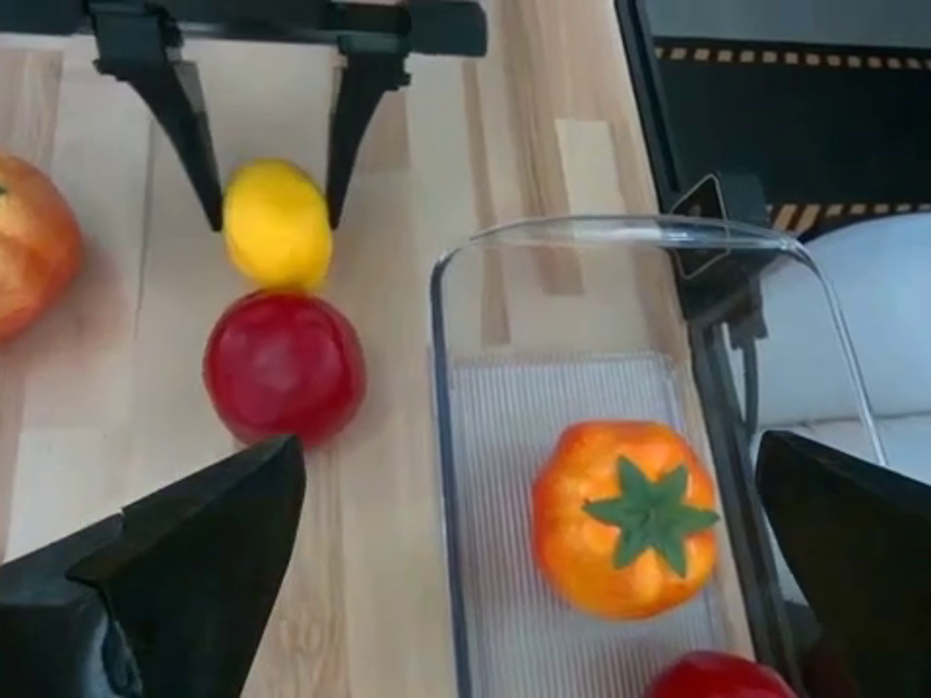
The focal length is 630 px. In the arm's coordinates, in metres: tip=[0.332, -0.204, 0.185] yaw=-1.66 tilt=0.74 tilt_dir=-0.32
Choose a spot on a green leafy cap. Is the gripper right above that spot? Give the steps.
Green leafy cap: pixel (650, 514)
Spot straight below the gripper: (411, 545)
Gap right in the picture ≈ 0.081 m
Gap up in the picture ≈ 0.007 m
Picture right, in the arm's axes = (cos(yaw), sin(yaw)) = (cos(-1.66), sin(-1.66)) = (-0.089, -0.996)
Picture up, in the arm's axes = (-sin(yaw), cos(yaw)) = (0.996, -0.089)
Move = gap right × picture right + gap up × picture up = 0.081 × (-0.089, -0.996) + 0.007 × (0.996, -0.089) = (0.000, -0.081) m
Target = tip + move = (0.332, -0.204) + (0.000, -0.081) = (0.332, -0.285) m
Distance to move = √(0.000² + (-0.081)²) = 0.081 m
Lined up (within 0.02 m)? 0.081 ≥ 0.02, so no
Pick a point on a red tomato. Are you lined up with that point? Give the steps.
Red tomato: pixel (284, 355)
Spot straight below the gripper: (411, 545)
Gap right in the picture ≈ -0.057 m
Gap up in the picture ≈ 0.063 m
Picture right, in the arm's axes = (cos(yaw), sin(yaw)) = (cos(-1.66), sin(-1.66)) = (-0.089, -0.996)
Picture up, in the arm's axes = (-sin(yaw), cos(yaw)) = (0.996, -0.089)
Move = gap right × picture right + gap up × picture up = -0.057 × (-0.089, -0.996) + 0.063 × (0.996, -0.089) = (0.068, 0.051) m
Target = tip + move = (0.332, -0.204) + (0.068, 0.051) = (0.400, -0.153) m
Distance to move = √(0.068² + 0.051²) = 0.085 m
Lined up (within 0.02 m)? 0.085 ≥ 0.02, so no
